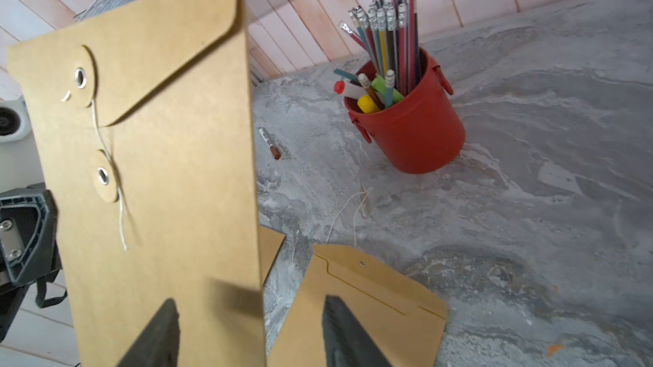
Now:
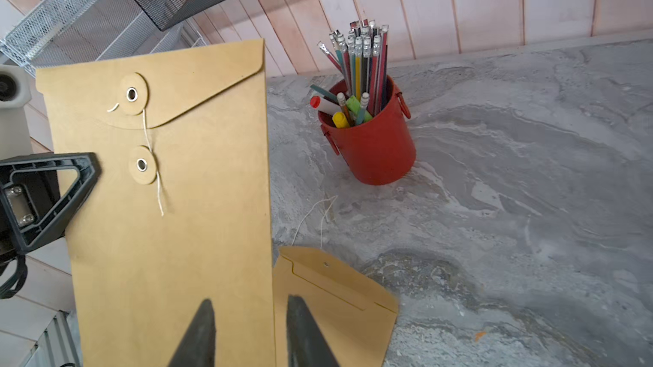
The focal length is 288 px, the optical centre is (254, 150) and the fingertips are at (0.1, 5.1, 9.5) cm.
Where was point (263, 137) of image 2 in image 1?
[244, 129]
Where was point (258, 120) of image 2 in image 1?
[237, 109]
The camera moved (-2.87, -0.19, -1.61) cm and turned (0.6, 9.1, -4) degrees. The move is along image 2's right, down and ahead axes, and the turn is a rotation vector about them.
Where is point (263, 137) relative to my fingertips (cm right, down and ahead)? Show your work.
In image 1: (244, 129)
Lens distortion: small
Corrected for the turn = (244, 129) rotated by (-0.6, -9.1, 4) degrees = (199, 129)
Shift in x = 199 - 263 = -64 px
Pixels from centre = 199 - 254 = -55 px
Depth = (focal length * move right - pixels from centre * move ahead) / shift = (288 * (-2.87) - (-55) * (-1.61)) / (-64) = (-826.56 - 88.55) / (-64) = -915.11 / (-64) = 14.3 cm
Right of the camera = (x - centre x) * depth / focal length = (263 - 254) * 14.3 / 288 = 0.4 cm
Down from the camera = (y - centre y) * depth / focal length = (137 - 150) * 14.3 / 288 = -0.6 cm
Offset = (right, down, depth) - fingertips = (0.4, -0.6, 14.3) - (0.1, 5.1, 9.5) = (0.3, -5.7, 4.8) cm
If I closed now, would that point be between the fingertips? no
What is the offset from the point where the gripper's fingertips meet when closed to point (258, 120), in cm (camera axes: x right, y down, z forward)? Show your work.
In image 1: (237, 109)
Lens distortion: small
Corrected for the turn = (237, 109) rotated by (-0.6, -9.1, 4) degrees = (193, 108)
Shift in x = 193 - 258 = -65 px
Pixels from centre = 193 - 254 = -61 px
Depth = (focal length * move right - pixels from centre * move ahead) / shift = (288 * (-2.87) - (-61) * (-1.61)) / (-65) = (-826.56 - 98.21) / (-65) = -924.77 / (-65) = 14.2 cm
Right of the camera = (x - centre x) * depth / focal length = (258 - 254) * 14.2 / 288 = 0.2 cm
Down from the camera = (y - centre y) * depth / focal length = (120 - 150) * 14.2 / 288 = -1.5 cm
Offset = (right, down, depth) - fingertips = (0.2, -1.5, 14.2) - (0.1, 5.1, 9.5) = (0.1, -6.6, 4.7) cm
If I closed now, would that point be between the fingertips? no
